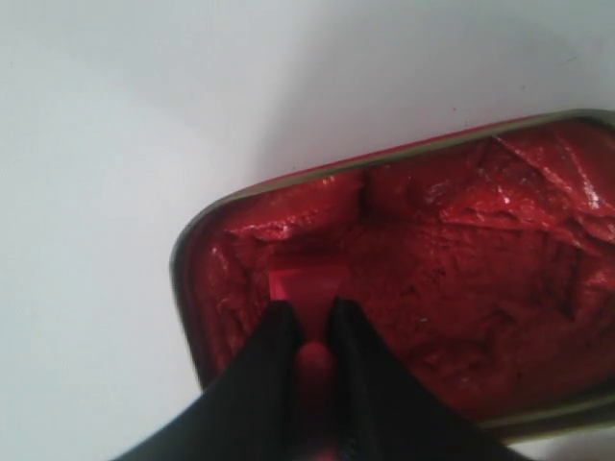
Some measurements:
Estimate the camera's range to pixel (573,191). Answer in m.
~0.117 metres.

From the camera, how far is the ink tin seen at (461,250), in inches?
~4.8 inches.

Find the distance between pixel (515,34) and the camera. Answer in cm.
~13.0 centimetres.

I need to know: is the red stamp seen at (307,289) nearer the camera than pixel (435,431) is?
No.

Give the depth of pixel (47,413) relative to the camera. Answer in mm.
~189 millimetres.

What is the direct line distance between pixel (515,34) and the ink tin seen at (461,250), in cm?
~6.1 centimetres.

